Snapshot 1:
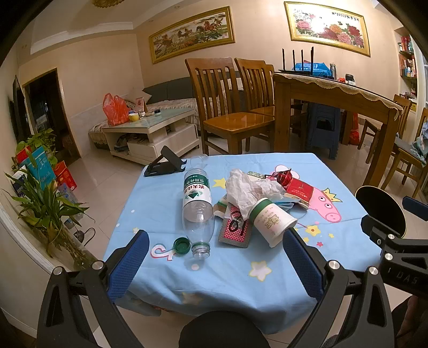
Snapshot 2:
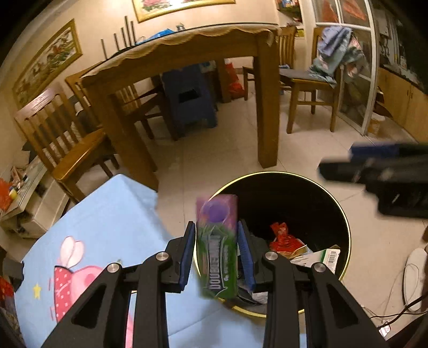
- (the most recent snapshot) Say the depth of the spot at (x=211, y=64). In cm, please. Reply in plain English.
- Looking through the camera, the spot at (x=211, y=64) is about 129.1 cm away.
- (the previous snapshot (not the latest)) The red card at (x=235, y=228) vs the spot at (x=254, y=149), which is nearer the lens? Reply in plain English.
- Checking the red card at (x=235, y=228) against the spot at (x=254, y=149), the one with less depth is the red card at (x=235, y=228).
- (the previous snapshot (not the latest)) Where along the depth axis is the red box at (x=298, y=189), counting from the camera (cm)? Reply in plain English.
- From the lens, the red box at (x=298, y=189) is about 35.1 cm away.
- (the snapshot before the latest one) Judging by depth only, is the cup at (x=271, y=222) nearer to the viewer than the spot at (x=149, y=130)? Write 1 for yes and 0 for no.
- 1
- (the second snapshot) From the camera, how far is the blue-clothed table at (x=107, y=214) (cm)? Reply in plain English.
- Looking through the camera, the blue-clothed table at (x=107, y=214) is about 25.2 cm away.
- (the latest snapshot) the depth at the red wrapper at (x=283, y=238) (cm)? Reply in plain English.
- The distance from the camera to the red wrapper at (x=283, y=238) is 35.6 cm.
